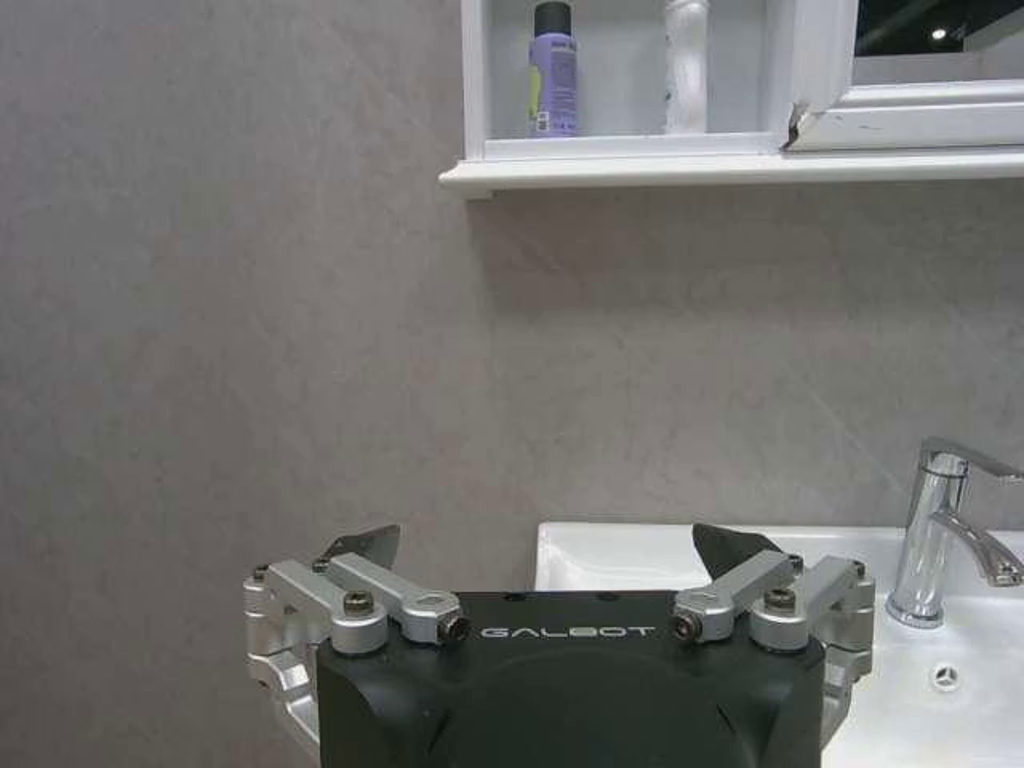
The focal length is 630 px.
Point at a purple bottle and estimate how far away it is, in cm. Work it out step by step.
Location: (552, 48)
Edge pixels: (530, 69), (575, 69)
Apparent size = 575 − 530 = 45 px
Actual size ≈ 4.1 cm
Depth = focal length × actual size / apparent size = 630 × 4.1 / 45 = 57.4 cm
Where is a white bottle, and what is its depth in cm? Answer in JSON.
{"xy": [692, 63], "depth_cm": 56.0}
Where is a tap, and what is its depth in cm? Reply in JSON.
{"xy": [936, 520], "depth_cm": 60.3}
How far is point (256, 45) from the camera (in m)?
0.657
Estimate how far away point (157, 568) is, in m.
0.808
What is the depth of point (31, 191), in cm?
71.5
